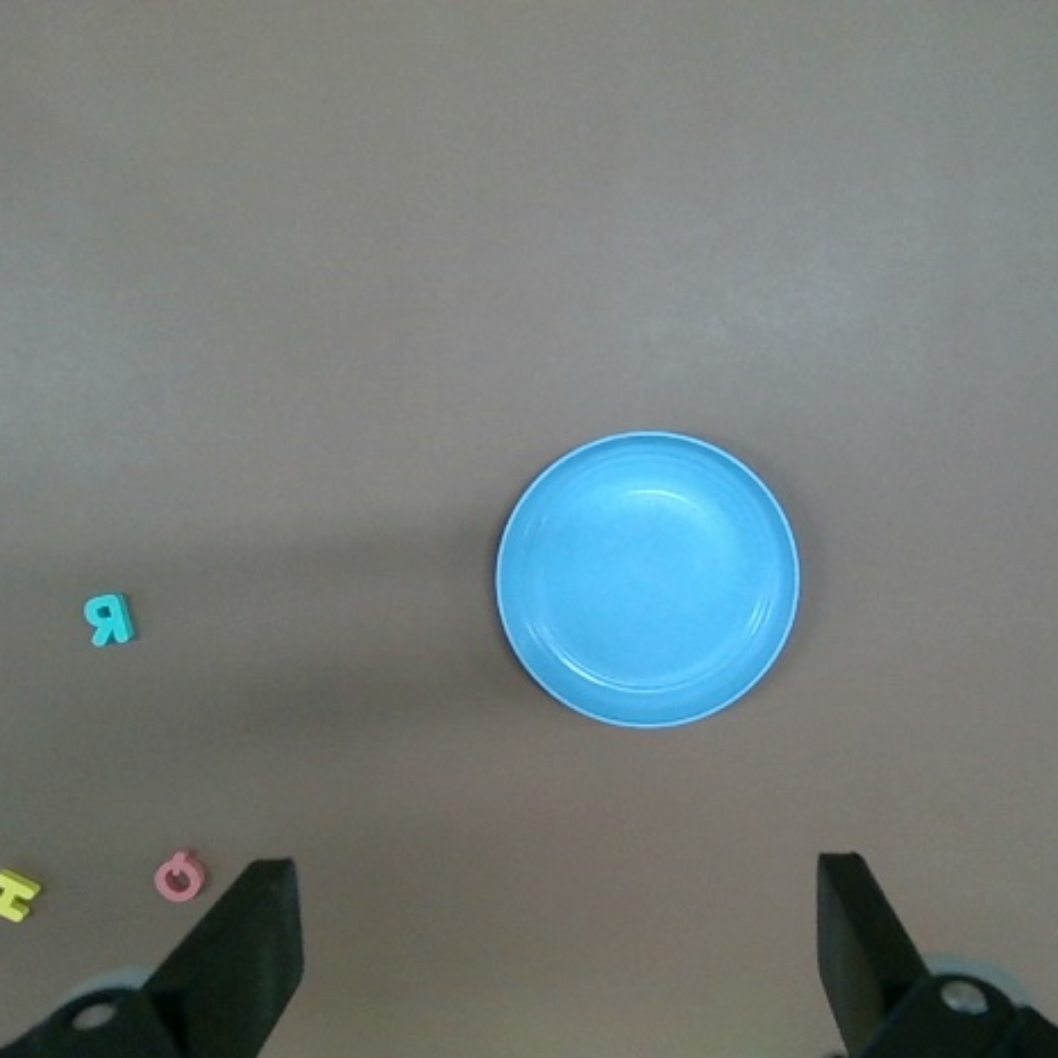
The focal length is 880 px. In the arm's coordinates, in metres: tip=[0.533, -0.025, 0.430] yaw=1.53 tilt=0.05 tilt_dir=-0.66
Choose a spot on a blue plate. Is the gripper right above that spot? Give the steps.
Blue plate: at (645, 561)
Where the gripper would land: (615, 536)
Error right in the picture: about 0.021 m
Error up in the picture: about -0.017 m
Picture right, in the arm's axes = (cos(yaw), sin(yaw)) = (cos(1.53), sin(1.53)) = (0.041, 0.999)
Picture up, in the arm's axes = (-sin(yaw), cos(yaw)) = (-0.999, 0.041)
Move = error right * picture right + error up * picture up = 0.021 * (0.041, 0.999) + (-0.017) * (-0.999, 0.041) = (0.018, 0.020) m
Goal = tip + move = (0.533, -0.025) + (0.018, 0.020) = (0.551, -0.005) m
Distance to move = sqrt(0.018^2 + 0.020^2) = 0.027 m
Lined up (within 0.02 m)? 0.027 >= 0.02, so no
